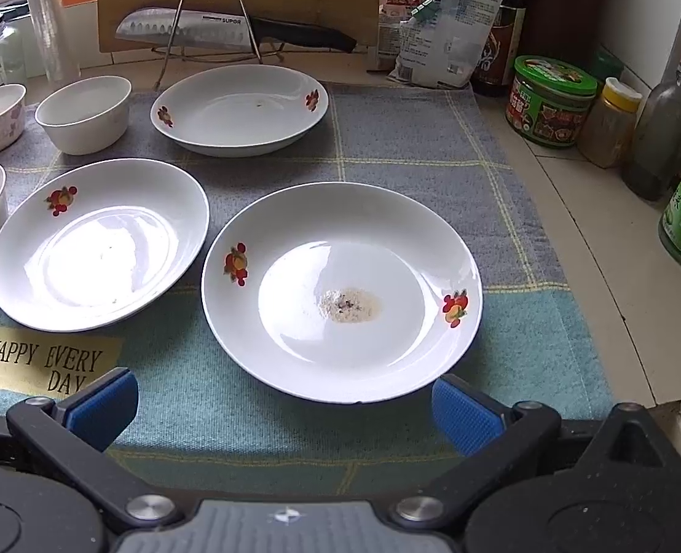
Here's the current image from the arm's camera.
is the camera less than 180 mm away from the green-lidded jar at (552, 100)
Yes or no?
no
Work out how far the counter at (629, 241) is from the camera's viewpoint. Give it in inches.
Approximately 15.2 in.
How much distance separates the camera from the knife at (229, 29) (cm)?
It's 47.5 cm away.
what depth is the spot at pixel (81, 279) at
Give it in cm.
I'd say 30.5 cm.
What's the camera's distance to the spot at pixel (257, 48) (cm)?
Roughly 48.7 cm from the viewpoint.
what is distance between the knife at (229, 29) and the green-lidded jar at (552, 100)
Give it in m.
That's roughly 0.377 m.
